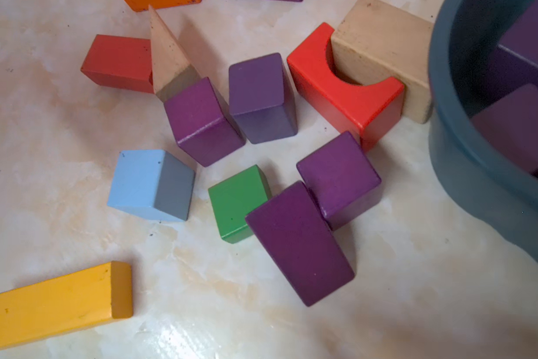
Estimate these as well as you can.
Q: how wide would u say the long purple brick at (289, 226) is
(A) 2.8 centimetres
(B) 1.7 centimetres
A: (A)
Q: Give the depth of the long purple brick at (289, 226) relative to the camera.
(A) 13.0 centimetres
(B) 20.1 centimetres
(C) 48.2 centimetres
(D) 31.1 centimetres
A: (A)
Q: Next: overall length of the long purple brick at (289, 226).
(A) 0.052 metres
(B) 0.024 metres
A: (A)
